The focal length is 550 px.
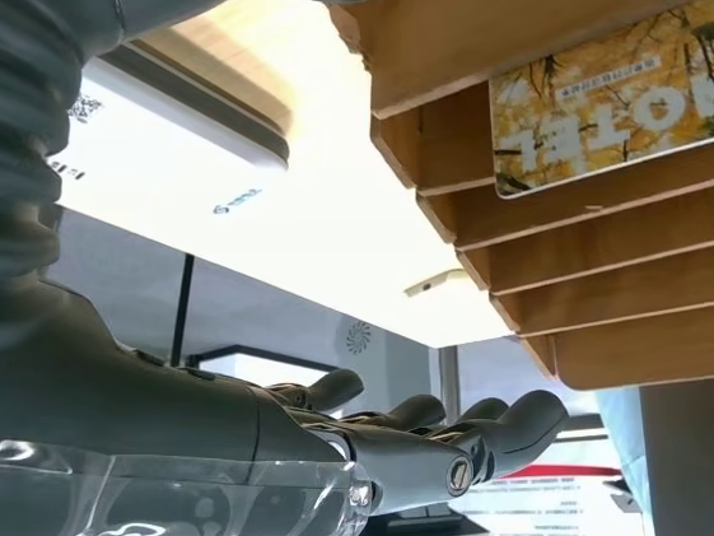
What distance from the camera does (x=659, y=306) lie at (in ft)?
0.58

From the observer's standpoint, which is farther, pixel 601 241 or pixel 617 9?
pixel 601 241

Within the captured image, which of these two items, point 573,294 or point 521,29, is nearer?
point 521,29

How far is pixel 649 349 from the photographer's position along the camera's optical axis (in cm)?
19.7

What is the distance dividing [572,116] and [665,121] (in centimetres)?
2.0

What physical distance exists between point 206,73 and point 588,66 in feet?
0.62

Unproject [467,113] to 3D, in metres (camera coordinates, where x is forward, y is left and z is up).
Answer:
(0.174, -0.036, 0.049)

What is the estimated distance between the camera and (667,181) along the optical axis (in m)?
0.14

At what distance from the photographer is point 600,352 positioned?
20.8 centimetres

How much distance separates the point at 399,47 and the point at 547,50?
0.150 feet

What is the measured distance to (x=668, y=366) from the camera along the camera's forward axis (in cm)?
19.1

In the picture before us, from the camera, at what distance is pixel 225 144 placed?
0.875ft

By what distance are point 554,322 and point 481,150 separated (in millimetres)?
75

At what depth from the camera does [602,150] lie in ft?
0.37

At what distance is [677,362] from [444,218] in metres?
0.10

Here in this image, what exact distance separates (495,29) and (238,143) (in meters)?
0.16

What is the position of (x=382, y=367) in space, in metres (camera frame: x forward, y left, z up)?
(1.436, -0.071, -0.261)

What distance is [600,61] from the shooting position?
4.71 inches

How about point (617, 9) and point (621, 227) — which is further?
point (621, 227)

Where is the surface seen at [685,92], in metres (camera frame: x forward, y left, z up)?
(0.105, -0.067, 0.036)

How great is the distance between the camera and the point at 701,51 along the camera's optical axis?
10.6cm
